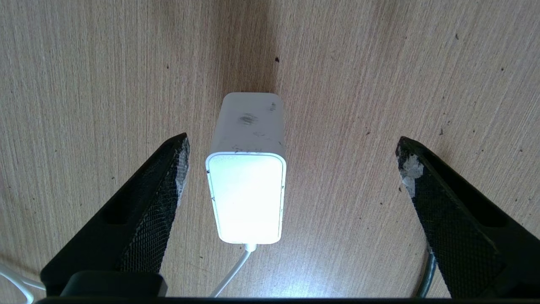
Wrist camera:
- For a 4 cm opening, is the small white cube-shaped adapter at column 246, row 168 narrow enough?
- Yes
